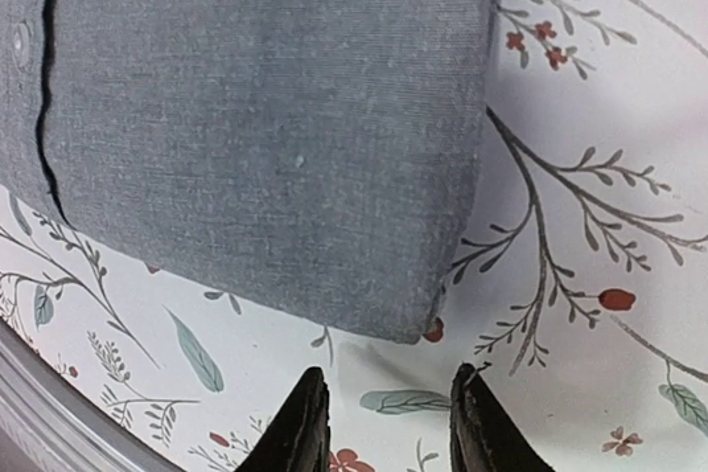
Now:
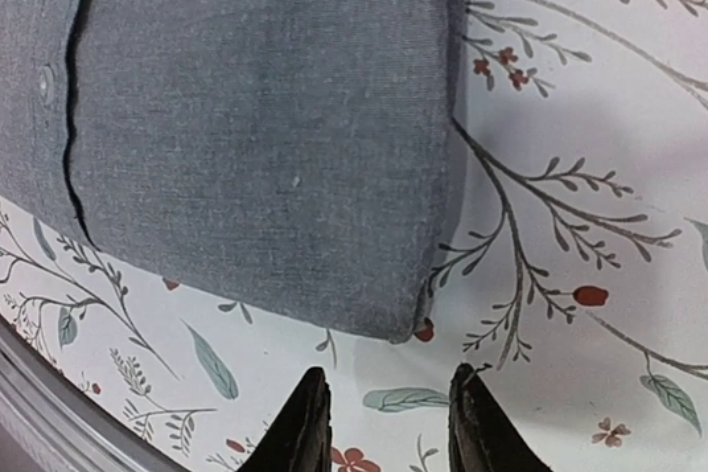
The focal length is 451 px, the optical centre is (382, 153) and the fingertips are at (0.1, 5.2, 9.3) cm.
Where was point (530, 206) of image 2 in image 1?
[560, 200]
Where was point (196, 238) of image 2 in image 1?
[181, 221]
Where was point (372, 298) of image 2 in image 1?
[381, 296]
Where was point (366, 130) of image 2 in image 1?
[387, 105]
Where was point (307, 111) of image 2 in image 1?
[316, 80]
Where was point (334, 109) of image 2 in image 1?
[350, 79]
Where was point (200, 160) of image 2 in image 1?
[189, 133]
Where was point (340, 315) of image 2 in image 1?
[342, 313]
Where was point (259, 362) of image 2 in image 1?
[247, 355]
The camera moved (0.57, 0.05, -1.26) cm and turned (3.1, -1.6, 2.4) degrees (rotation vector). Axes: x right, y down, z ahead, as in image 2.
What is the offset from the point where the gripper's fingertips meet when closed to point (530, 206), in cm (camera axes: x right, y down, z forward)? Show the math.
Match in image 1: (560, 200)
Lens distortion: too large to triangulate
Depth by eye ≈ 9.7 cm
Right of the camera = (x - centre x) * depth / focal length = (530 - 382) * 9.7 / 451 = 3.2 cm
Down from the camera = (y - centre y) * depth / focal length = (206 - 153) * 9.7 / 451 = 1.1 cm
Offset = (right, down, depth) - fingertips = (3.2, 1.1, 9.7) - (0.1, 5.2, 9.3) = (3.1, -4.1, 0.4) cm
Would the fingertips close on that exact spot? no
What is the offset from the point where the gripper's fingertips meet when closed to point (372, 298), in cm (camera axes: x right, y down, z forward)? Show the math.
Match in image 1: (381, 296)
Lens distortion: small
With the camera's turn undone = (381, 296) rotated by (-3.1, 1.6, -2.4) degrees = (400, 323)
Shift in x = 400 - 372 = 28 px
Pixels from centre = 400 - 382 = 18 px
Depth = (focal length * move right - pixels from centre * move ahead) / shift = (451 * 0.57 - 18 * (-1.26)) / 28 = (257.07 - (-22.68)) / 28 = 279.75 / 28 = 10.0 cm
Right of the camera = (x - centre x) * depth / focal length = (372 - 382) * 10.0 / 451 = -0.2 cm
Down from the camera = (y - centre y) * depth / focal length = (298 - 153) * 10.0 / 451 = 3.2 cm
Offset = (right, down, depth) - fingertips = (-0.2, 3.2, 10.0) - (0.1, 5.2, 9.3) = (-0.3, -2.0, 0.7) cm
Would the fingertips close on that exact spot? maybe
